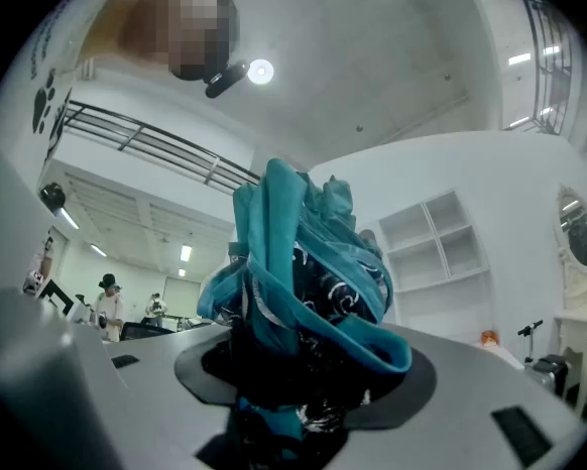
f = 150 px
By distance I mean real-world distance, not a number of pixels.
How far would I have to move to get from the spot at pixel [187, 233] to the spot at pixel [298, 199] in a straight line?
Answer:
3.83m
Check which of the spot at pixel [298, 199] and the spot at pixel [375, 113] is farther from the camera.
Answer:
The spot at pixel [375, 113]
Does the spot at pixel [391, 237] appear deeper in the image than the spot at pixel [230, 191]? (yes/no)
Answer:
No
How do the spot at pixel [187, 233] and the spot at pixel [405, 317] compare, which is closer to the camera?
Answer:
The spot at pixel [405, 317]
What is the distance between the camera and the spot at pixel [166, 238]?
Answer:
3.06m
